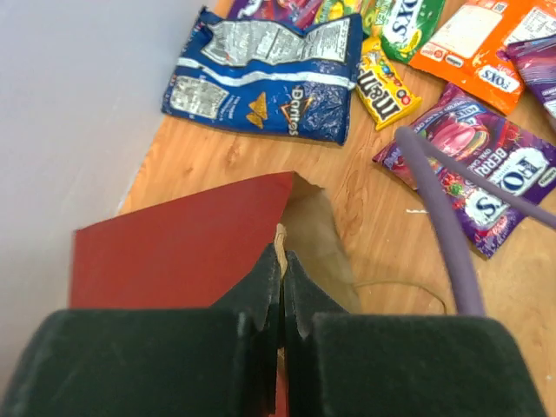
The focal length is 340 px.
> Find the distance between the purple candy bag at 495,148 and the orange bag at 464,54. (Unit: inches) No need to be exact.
Taking depth into account, the purple candy bag at 495,148 and the orange bag at 464,54 are 5 in apart.
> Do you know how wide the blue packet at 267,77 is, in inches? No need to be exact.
The real width of the blue packet at 267,77 is roughly 6 in.
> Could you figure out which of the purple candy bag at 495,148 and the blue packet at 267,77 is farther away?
As for the purple candy bag at 495,148 and the blue packet at 267,77, the farther away is the blue packet.
